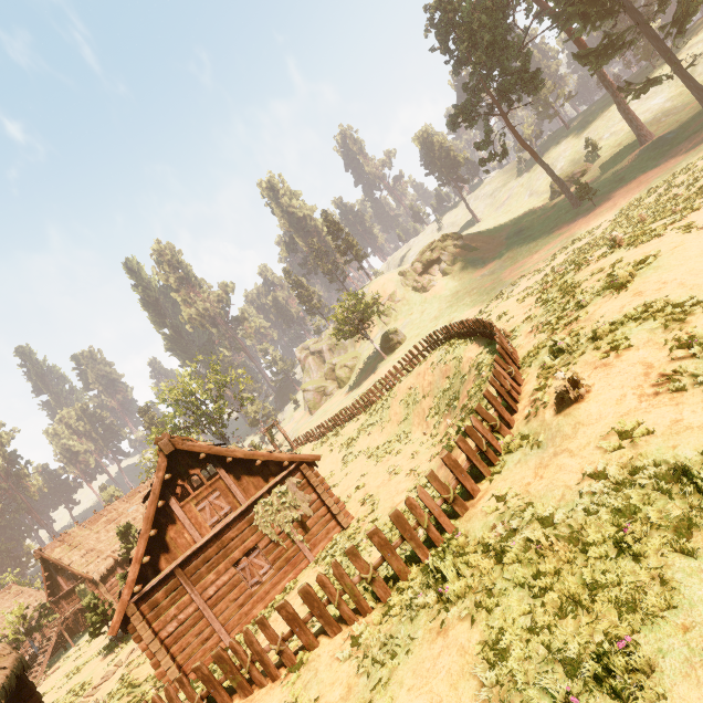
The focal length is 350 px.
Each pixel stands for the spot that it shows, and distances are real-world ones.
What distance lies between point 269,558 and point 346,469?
1072 cm

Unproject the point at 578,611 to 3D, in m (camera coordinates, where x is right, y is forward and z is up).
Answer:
(2.95, 4.58, -3.39)

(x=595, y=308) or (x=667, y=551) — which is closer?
(x=667, y=551)

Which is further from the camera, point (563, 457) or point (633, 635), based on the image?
point (563, 457)

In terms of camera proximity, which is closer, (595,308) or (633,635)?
(633,635)

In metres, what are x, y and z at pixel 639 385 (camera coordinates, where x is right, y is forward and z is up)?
(5.96, 7.32, -0.71)

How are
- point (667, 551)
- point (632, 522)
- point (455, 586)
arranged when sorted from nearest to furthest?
1. point (667, 551)
2. point (632, 522)
3. point (455, 586)

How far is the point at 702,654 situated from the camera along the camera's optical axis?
3.56m

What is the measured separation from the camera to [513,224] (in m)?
56.4

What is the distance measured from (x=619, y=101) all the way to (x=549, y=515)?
57119 mm

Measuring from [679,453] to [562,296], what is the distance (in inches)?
401

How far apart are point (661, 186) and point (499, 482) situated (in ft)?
101

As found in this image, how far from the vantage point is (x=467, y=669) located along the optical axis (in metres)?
4.88

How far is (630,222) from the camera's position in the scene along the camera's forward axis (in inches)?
934

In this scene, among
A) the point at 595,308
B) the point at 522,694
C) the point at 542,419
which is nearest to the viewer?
the point at 522,694

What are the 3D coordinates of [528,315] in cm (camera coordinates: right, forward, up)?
(794, 1585, 159)

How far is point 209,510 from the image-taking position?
574 inches

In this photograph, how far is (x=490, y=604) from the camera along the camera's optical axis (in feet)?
17.8

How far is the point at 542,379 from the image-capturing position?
10.2 m

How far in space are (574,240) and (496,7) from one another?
33.5 m

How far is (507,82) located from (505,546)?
2138 inches

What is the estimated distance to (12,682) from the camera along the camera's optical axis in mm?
10355

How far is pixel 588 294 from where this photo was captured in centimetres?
1220
